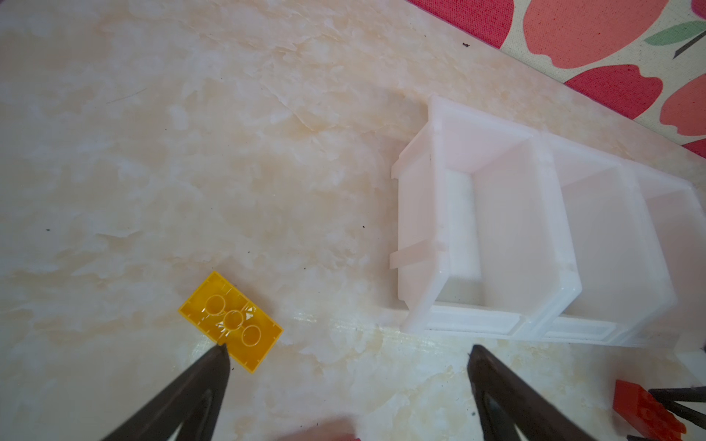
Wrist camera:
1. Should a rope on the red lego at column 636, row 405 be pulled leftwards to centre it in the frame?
Yes
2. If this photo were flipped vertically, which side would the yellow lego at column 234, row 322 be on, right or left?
Left
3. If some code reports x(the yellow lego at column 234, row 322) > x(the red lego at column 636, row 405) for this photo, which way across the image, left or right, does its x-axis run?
Left
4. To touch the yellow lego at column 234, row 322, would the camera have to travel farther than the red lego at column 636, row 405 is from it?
No
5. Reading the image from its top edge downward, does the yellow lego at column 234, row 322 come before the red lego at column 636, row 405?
Yes
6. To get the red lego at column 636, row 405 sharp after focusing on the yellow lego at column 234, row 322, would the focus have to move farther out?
Yes
